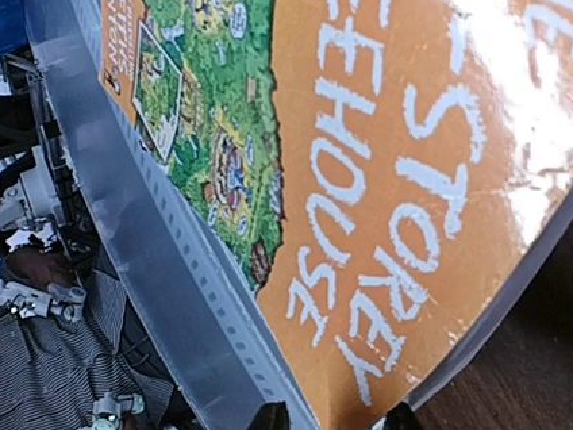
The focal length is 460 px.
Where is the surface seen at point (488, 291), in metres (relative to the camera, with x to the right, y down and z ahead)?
(0.031, 0.012, 0.066)

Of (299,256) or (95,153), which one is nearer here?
(299,256)

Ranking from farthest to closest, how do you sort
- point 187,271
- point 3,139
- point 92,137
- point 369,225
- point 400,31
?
point 3,139
point 92,137
point 187,271
point 369,225
point 400,31

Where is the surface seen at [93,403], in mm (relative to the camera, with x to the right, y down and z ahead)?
(-379, 371, 797)

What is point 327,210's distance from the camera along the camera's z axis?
0.10 metres

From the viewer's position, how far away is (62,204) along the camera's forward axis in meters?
0.90

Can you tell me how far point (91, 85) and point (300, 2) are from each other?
0.33m

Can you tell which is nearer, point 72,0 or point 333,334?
point 333,334

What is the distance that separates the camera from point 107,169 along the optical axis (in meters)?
0.41

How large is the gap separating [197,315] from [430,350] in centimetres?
27.7

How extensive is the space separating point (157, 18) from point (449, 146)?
0.11 metres

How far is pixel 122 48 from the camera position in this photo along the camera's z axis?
0.17 meters

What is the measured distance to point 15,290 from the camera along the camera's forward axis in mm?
871

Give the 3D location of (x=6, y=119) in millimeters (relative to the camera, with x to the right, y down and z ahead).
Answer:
(-1536, -480, 2144)

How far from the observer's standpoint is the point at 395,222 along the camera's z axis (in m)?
0.08

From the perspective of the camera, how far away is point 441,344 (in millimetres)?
76

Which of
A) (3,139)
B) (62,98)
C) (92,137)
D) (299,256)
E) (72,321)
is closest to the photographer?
(299,256)

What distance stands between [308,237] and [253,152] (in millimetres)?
26

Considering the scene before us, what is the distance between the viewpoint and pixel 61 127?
0.65 m

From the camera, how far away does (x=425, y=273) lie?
77mm

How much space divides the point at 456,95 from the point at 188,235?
0.737ft

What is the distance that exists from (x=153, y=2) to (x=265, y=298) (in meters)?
0.10

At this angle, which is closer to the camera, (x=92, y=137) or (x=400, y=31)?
(x=400, y=31)
